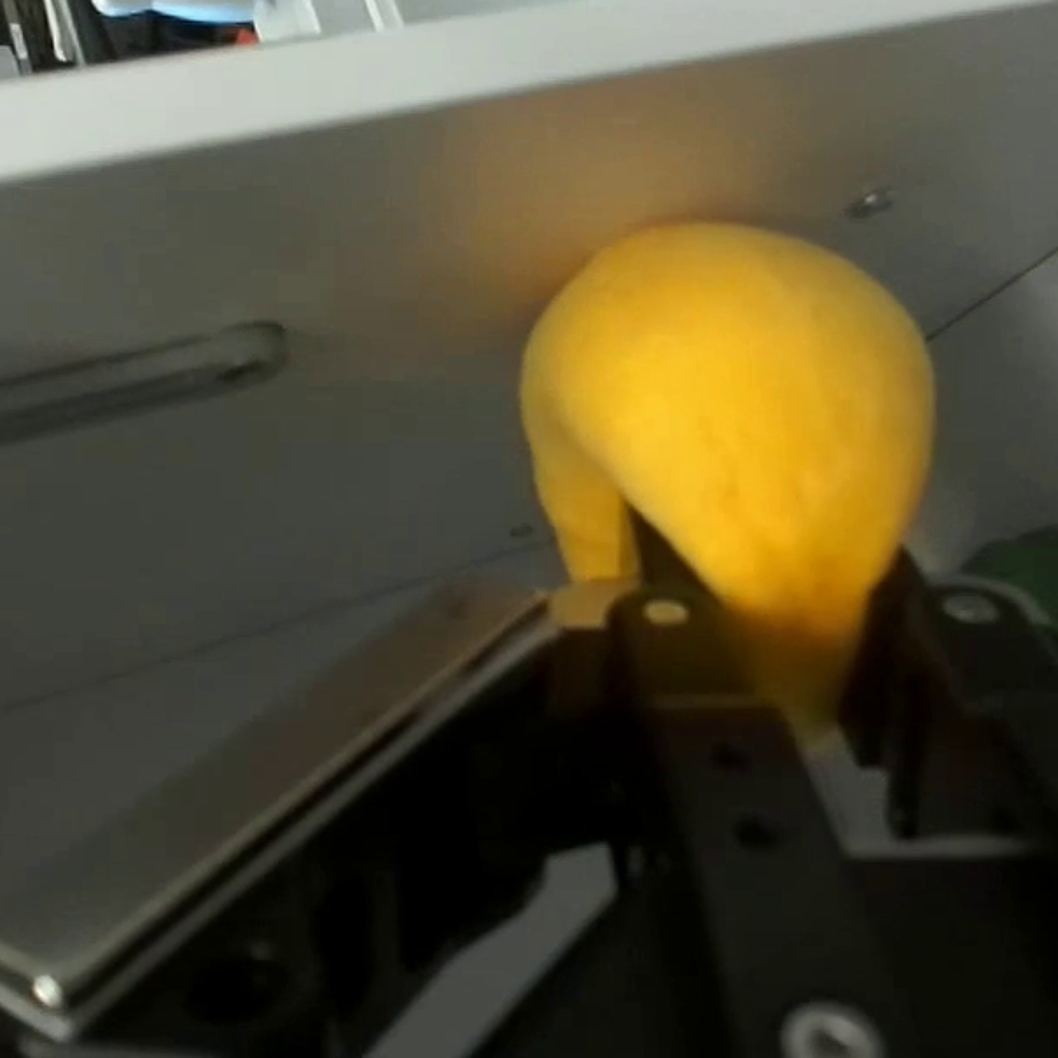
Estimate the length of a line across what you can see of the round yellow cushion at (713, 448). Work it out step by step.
Actual span ≈ 5.2 cm
Edge pixels: (520, 374), (910, 525)
Span in the image = √((910 − 520)² + (525 − 374)²) = 418 px
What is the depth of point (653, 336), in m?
0.149
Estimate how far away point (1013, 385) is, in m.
0.274
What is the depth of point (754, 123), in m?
0.149
